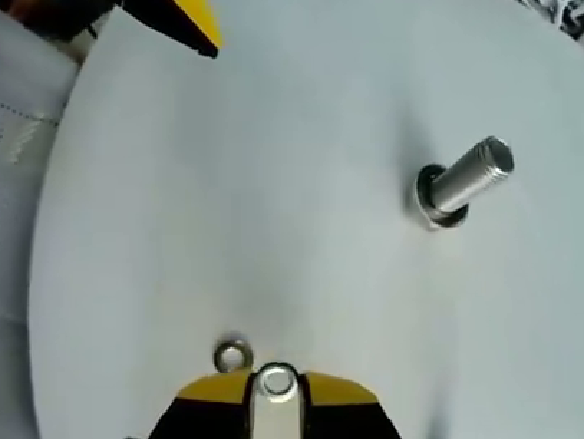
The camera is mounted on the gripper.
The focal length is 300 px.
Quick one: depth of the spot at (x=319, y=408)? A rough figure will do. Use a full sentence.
In camera coordinates, the spot at (x=319, y=408) has a depth of 3 inches.
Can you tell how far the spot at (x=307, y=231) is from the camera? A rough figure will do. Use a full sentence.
The distance from the camera to the spot at (x=307, y=231) is 6 inches.
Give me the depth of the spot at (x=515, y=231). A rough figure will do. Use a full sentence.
The spot at (x=515, y=231) appears at a camera distance of 6 inches.
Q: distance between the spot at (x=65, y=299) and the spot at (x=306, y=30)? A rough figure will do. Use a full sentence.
The vector from the spot at (x=65, y=299) to the spot at (x=306, y=30) has a length of 9 inches.
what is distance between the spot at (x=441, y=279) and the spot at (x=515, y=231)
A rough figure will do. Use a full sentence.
The direct distance between the spot at (x=441, y=279) and the spot at (x=515, y=231) works out to 3 inches.
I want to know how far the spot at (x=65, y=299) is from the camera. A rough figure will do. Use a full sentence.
In this image, the depth of the spot at (x=65, y=299) is roughly 5 inches.
